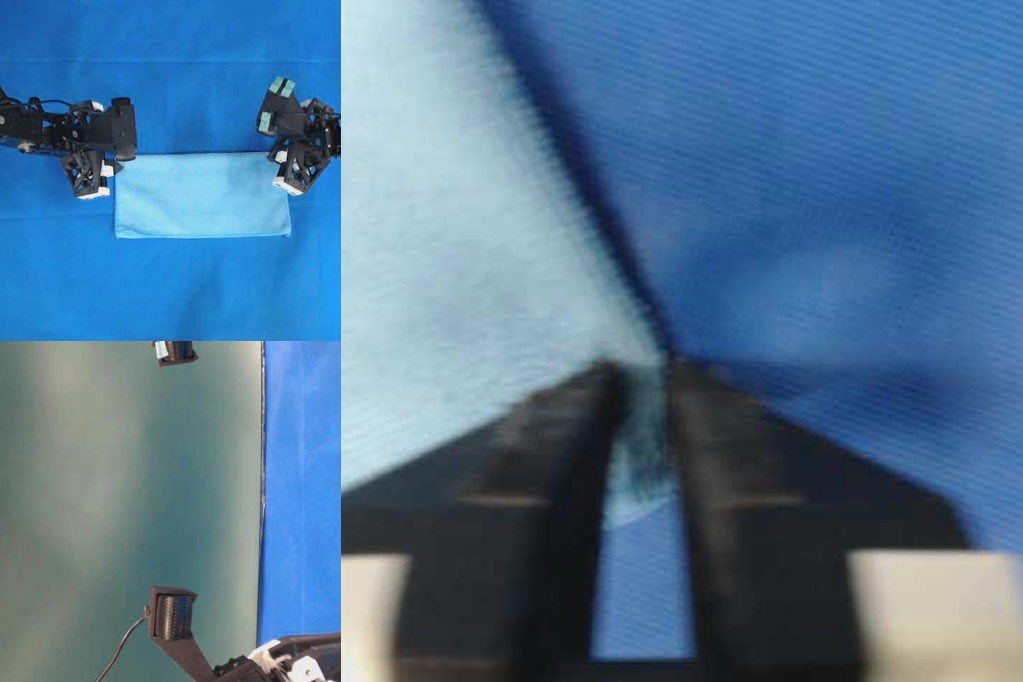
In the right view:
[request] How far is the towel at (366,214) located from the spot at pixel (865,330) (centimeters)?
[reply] The distance is about 9 centimeters.
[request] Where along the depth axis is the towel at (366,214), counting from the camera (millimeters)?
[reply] Depth: 144 millimeters.
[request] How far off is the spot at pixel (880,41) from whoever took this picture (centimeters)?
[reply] Roughly 16 centimeters.
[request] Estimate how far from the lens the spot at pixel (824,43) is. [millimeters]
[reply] It's 157 millimeters away.
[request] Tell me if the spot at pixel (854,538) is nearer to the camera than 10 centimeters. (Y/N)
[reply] Y
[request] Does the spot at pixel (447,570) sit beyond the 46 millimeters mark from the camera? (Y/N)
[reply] Y
